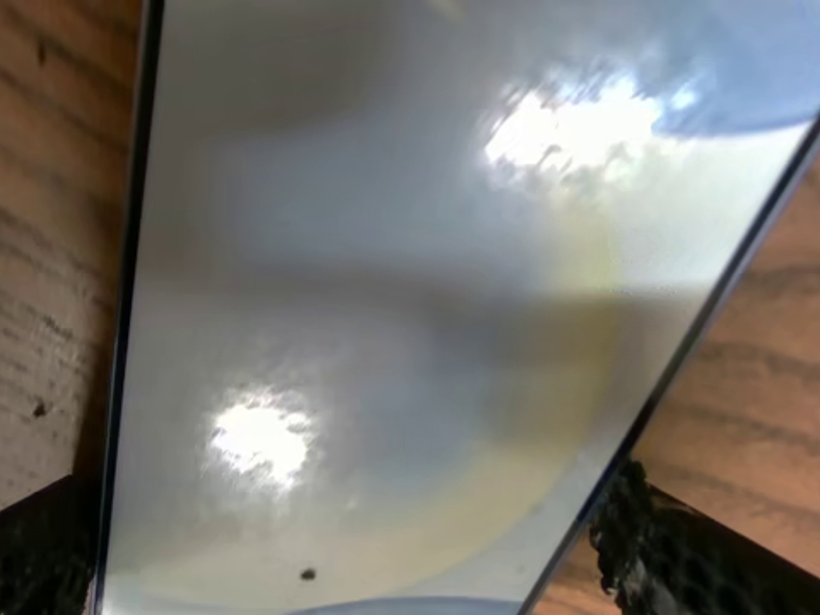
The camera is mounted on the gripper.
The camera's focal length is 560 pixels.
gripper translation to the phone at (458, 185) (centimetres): right by 1, up by 5, forward by 0
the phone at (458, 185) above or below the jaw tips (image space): above
